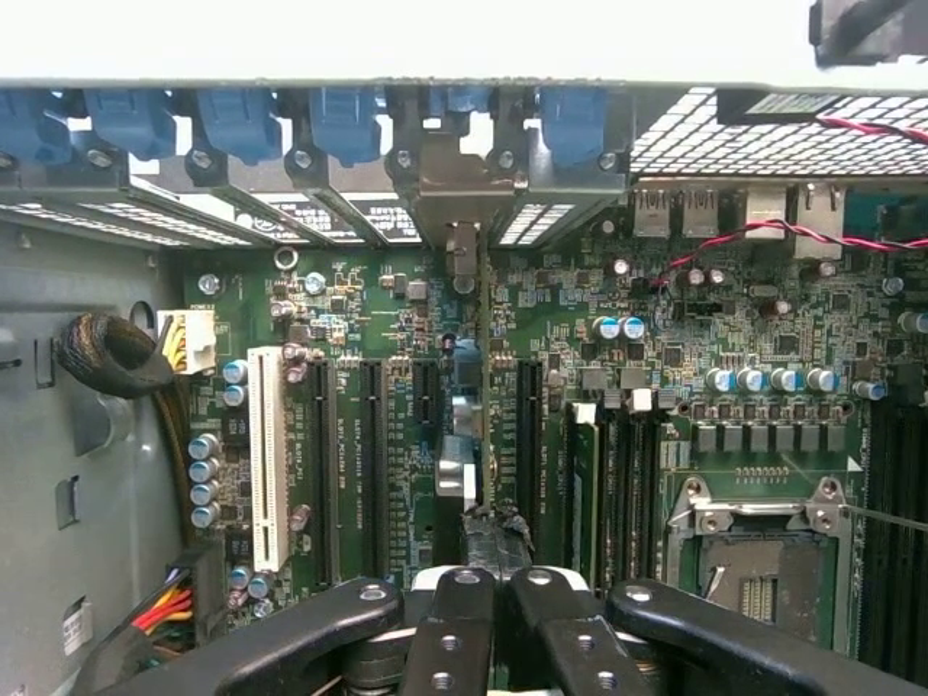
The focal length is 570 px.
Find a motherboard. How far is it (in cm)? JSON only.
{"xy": [664, 419], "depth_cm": 21.6}
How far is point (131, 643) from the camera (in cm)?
18.0
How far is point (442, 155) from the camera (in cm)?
11.4
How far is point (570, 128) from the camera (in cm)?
10.3
